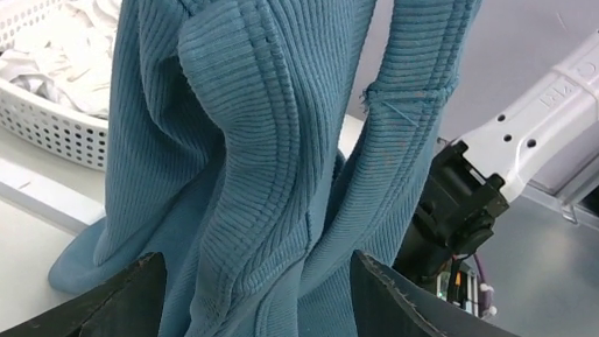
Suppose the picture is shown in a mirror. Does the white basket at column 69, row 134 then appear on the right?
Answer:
yes
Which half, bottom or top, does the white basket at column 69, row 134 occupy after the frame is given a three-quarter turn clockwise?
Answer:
bottom
